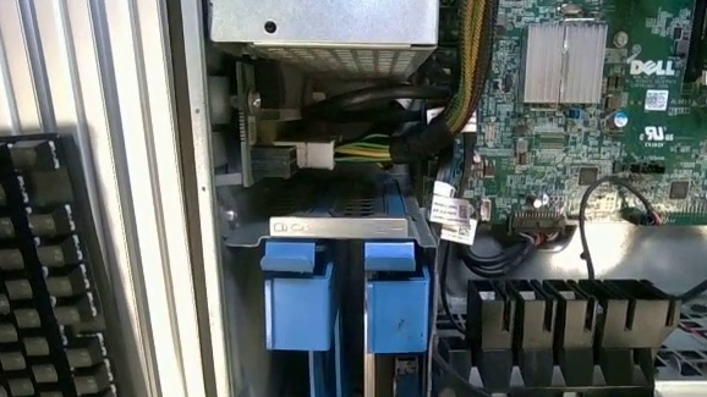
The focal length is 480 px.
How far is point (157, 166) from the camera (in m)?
0.310
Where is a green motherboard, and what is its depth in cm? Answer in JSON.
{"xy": [610, 76], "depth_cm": 27.8}
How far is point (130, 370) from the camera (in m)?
0.341
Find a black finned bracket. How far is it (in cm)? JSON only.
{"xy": [565, 327], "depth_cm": 23.6}
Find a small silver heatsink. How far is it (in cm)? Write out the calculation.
Location: (563, 61)
Opposite edges: (564, 102), (566, 21)
Apparent size = √((566 − 564)² + (102 − 21)²) = 81 px
Real size ≈ 4.4 cm
Distance = focal length × real size ÷ apparent size = 480 × 4.4 ÷ 81 = 26.1 cm
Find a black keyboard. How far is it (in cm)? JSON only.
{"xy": [54, 345], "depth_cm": 30.7}
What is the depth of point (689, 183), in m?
0.296
